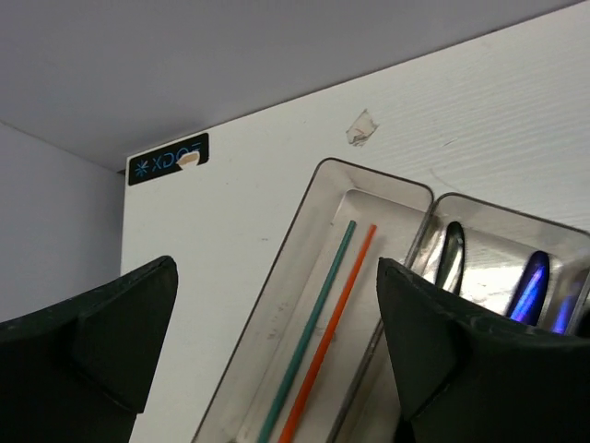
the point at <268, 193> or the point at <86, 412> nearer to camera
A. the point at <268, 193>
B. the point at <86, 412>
B. the point at <86, 412>

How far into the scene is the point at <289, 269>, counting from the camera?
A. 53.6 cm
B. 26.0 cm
B. 26.0 cm

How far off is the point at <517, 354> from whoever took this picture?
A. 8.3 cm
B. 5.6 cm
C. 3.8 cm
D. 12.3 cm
B. 5.6 cm

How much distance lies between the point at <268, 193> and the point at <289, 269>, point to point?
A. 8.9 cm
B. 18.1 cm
A. 8.9 cm

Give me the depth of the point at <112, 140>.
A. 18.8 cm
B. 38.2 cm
B. 38.2 cm

